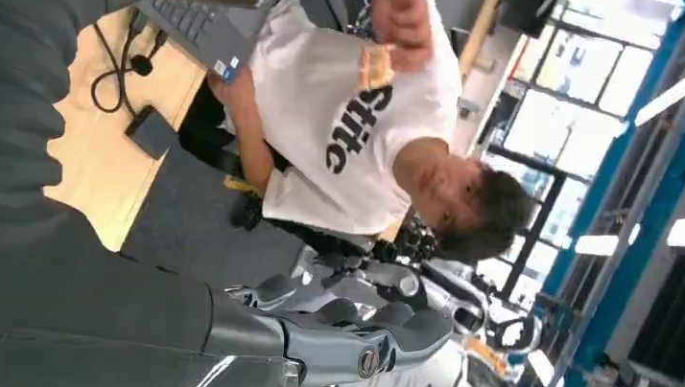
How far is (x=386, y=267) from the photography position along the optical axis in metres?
1.898

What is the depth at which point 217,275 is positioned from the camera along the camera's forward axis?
2529mm

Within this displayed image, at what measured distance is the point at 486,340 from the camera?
193.9 cm

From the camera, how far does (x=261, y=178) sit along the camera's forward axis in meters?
1.030

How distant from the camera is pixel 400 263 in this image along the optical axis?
6.311ft

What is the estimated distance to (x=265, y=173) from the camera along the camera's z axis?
102.3 centimetres

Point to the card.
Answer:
[376,65]

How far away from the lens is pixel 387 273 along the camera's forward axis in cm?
188.4

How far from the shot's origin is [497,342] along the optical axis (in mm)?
1959
